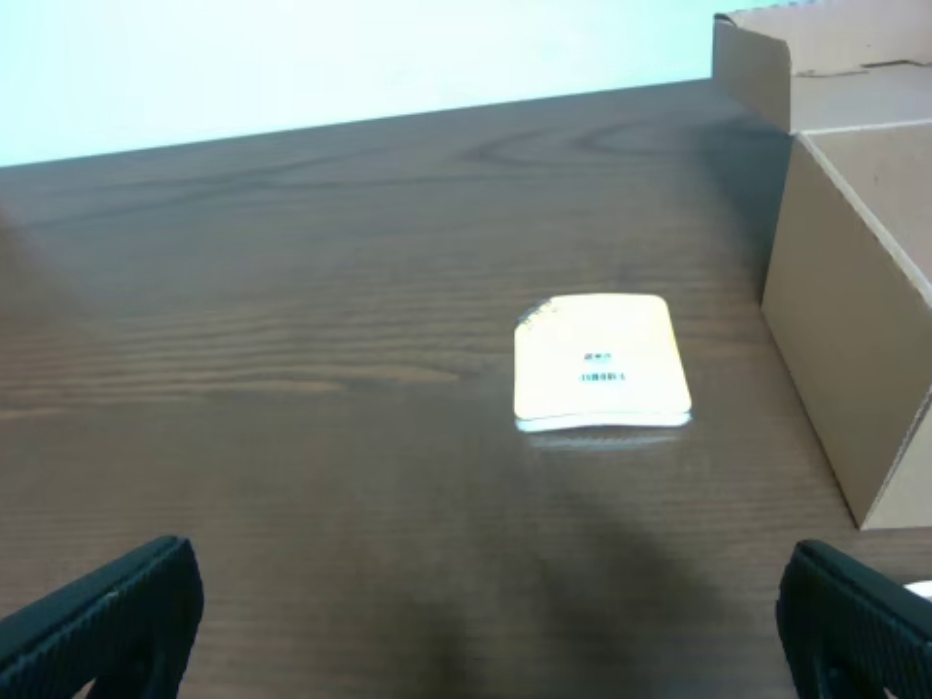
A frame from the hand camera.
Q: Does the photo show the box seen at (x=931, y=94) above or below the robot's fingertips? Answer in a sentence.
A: The box seen at (x=931, y=94) appears above the robot's fingertips in the photo.
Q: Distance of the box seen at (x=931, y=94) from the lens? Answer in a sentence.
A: The box seen at (x=931, y=94) has a depth from the camera of 30.3 centimetres.
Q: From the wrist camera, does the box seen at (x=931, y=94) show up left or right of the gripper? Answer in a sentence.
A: For alignment with the box seen at (x=931, y=94), the direction of travel is right.
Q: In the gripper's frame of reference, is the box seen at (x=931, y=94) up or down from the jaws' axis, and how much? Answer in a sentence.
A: In the tool frame, the up-or-down offset from the tool line to the box seen at (x=931, y=94) is 5.1 centimetres up.
